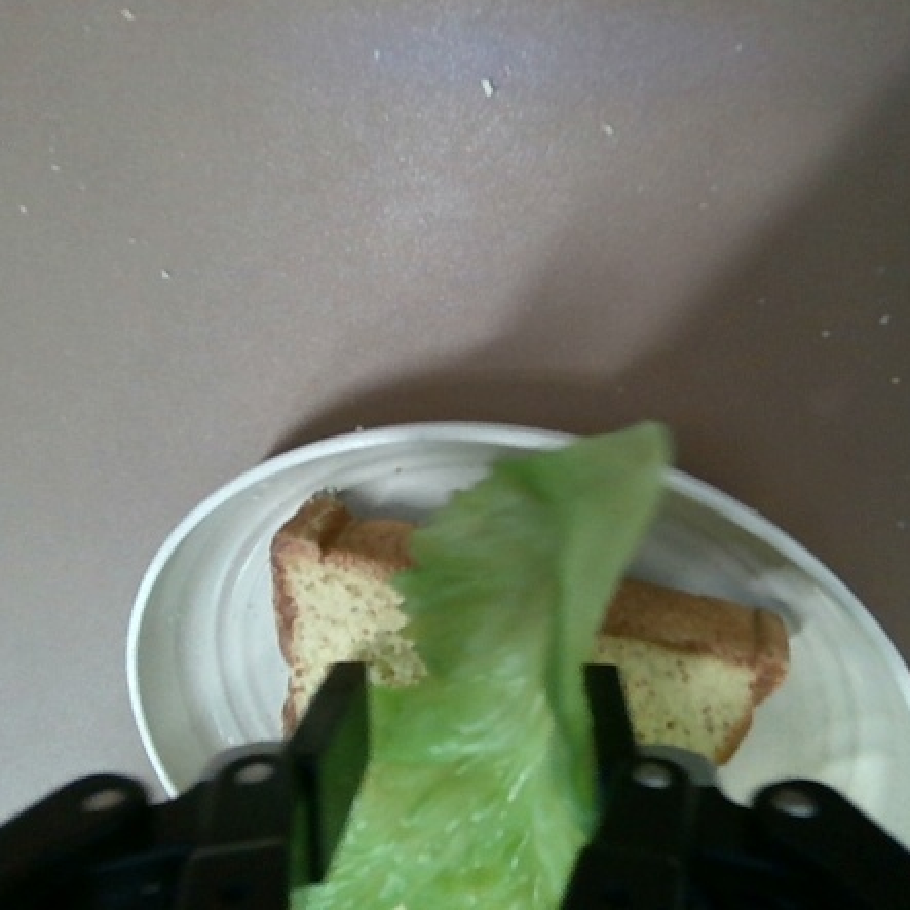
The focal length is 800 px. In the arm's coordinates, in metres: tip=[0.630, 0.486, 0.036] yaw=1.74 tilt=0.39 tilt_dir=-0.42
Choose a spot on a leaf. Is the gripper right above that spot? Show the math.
Leaf: pixel (506, 625)
Spot straight below the gripper: (479, 707)
Offset right in the picture ≈ 0.004 m
Offset up in the picture ≈ 0.017 m
Picture right, in the arm's axes = (cos(yaw), sin(yaw)) = (cos(1.74), sin(1.74)) = (-0.168, 0.986)
Picture up, in the arm's axes = (-sin(yaw), cos(yaw)) = (-0.986, -0.168)
Move = offset right × picture right + offset up × picture up = 0.004 × (-0.168, 0.986) + 0.017 × (-0.986, -0.168) = (-0.017, 0.001) m
New position = tip + move = (0.630, 0.486) + (-0.017, 0.001) = (0.613, 0.487) m
Length of the move = √((-0.017)² + 0.001²) = 0.017 m
Lined up (within 0.02 m)? 0.017 < 0.02, so yes
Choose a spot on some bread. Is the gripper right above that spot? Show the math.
Bread: pixel (703, 674)
Spot straight below the gripper: (479, 707)
Offset right in the picture ≈ 0.045 m
Offset up in the picture ≈ 0.001 m
Picture right, in the arm's axes = (cos(yaw), sin(yaw)) = (cos(1.74), sin(1.74)) = (-0.168, 0.986)
Picture up, in the arm's axes = (-sin(yaw), cos(yaw)) = (-0.986, -0.168)
Move = offset right × picture right + offset up × picture up = 0.045 × (-0.168, 0.986) + 0.001 × (-0.986, -0.168) = (-0.009, 0.044) m
New position = tip + move = (0.630, 0.486) + (-0.009, 0.044) = (0.621, 0.530) m
Length of the move = √((-0.009)² + 0.044²) = 0.045 m
Lined up (within 0.02 m)? 0.045 ≥ 0.02, so no
